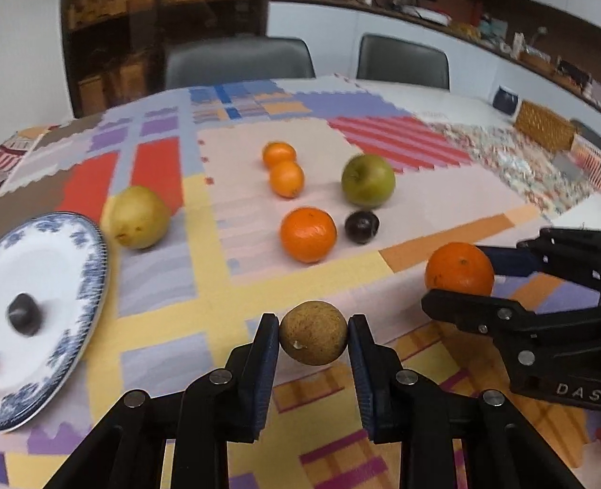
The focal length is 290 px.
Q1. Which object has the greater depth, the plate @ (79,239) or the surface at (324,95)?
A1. The surface at (324,95).

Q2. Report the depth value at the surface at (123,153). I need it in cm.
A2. Roughly 32 cm.

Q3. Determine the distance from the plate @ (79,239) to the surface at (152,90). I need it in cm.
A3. Roughly 117 cm.

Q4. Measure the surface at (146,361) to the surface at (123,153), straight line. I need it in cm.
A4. Roughly 29 cm.

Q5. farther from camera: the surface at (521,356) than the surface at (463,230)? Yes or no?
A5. No.

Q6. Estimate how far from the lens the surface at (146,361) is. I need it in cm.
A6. Roughly 15 cm.

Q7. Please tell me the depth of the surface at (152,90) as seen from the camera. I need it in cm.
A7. Roughly 104 cm.

